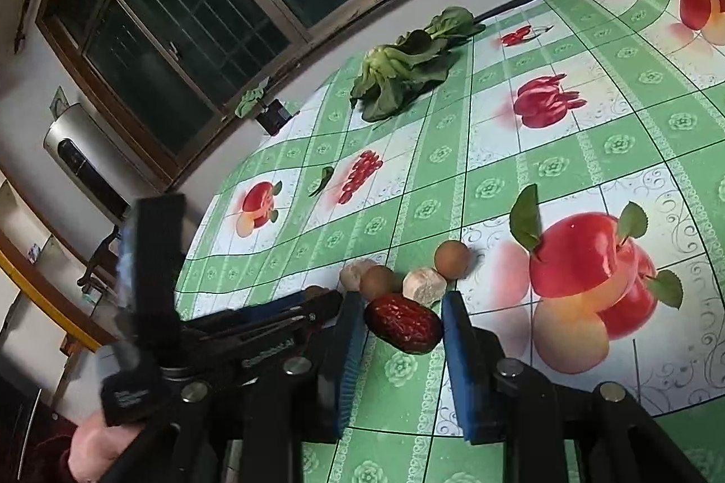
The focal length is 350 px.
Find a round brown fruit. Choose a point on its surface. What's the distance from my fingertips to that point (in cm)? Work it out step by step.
Where the fingertips would meet: at (403, 311), depth: about 12.9 cm
Round brown fruit: at (452, 254), depth: about 19.2 cm
Ahead = object depth - fingertip depth = 19.2 - 12.9 = 6.3 cm
Right of the fingertips: about 2.8 cm
Down from the fingertips: about -1.5 cm
Total distance = sqrt(ahead^2 + right^2 + down^2) = sqrt(6.3^2 + 2.8^2 + (-1.5)^2) = 7.1 cm
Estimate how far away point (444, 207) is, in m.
0.253
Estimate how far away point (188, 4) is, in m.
1.286
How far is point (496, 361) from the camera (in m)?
0.082
